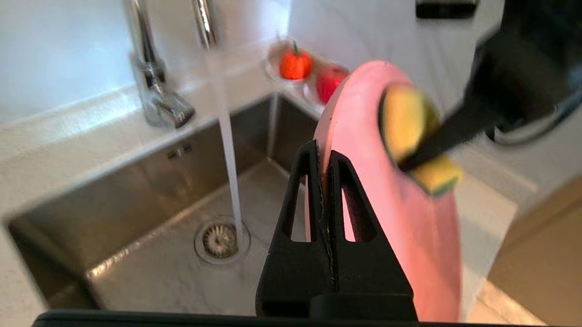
- Which one is farther, camera-wise: the chrome tap at <168, 109> or the drain strainer at <217, 249>? Answer in JSON.
- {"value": "drain strainer"}
- What depth would a depth sensor at the camera report for the small pumpkin at <296, 64>, in cm? Answer in JSON.
- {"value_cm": 65.1}
- How wide is the small pumpkin at <296, 64> where the fingers would close on it, in cm? Answer in JSON.
- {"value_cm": 7.1}
- closer to camera: the sponge at <403, 127> or the apple at <334, 73>? Answer in JSON.
- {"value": "sponge"}
